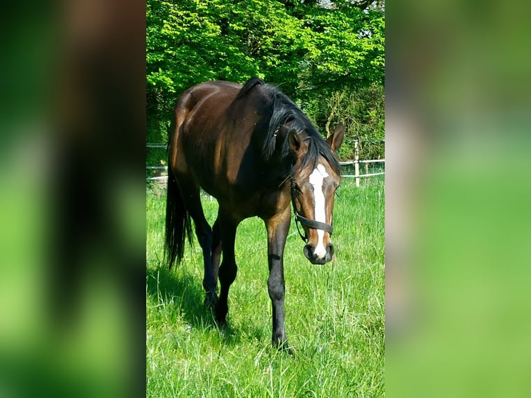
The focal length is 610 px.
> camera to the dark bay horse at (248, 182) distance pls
367 cm
